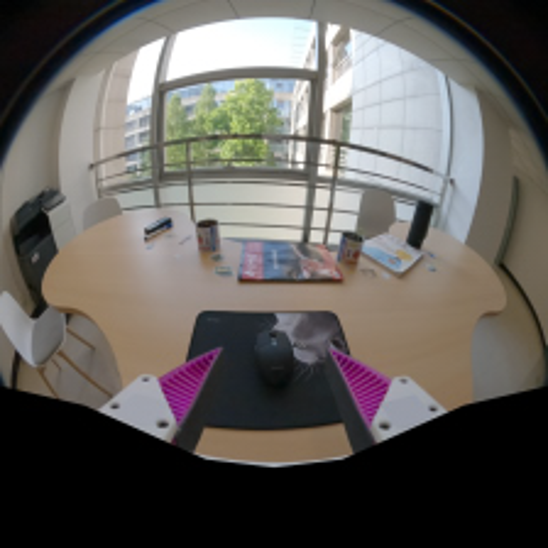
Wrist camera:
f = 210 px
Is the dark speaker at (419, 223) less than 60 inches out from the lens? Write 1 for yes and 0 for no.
1
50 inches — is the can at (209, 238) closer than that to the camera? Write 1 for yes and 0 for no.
1
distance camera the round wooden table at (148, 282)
approx. 20.0 inches
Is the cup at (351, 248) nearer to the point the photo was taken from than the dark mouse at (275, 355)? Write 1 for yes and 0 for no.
0
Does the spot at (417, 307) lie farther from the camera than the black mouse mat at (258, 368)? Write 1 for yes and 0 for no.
1
